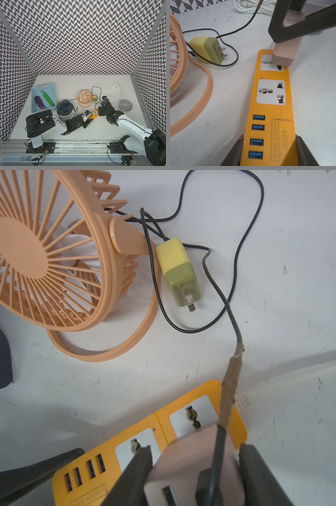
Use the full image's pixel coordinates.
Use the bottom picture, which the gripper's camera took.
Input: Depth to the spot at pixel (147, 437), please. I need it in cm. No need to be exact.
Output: Roughly 16 cm.
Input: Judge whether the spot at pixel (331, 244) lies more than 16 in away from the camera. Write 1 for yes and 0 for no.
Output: 0
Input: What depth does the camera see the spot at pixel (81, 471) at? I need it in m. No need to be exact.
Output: About 0.16 m from the camera.
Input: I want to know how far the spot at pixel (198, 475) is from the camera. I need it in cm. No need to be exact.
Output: About 8 cm.
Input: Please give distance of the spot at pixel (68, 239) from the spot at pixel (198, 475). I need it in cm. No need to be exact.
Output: About 15 cm apart.
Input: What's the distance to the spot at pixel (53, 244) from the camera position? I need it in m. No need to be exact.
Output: About 0.13 m from the camera.
